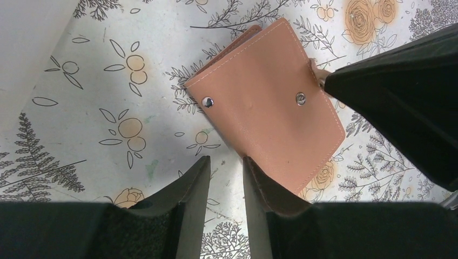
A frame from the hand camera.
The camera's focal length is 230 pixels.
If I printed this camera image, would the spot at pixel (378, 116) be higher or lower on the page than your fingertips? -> Higher
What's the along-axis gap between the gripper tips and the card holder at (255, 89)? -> 31 mm
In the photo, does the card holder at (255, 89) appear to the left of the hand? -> No
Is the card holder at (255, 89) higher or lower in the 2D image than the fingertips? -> Higher
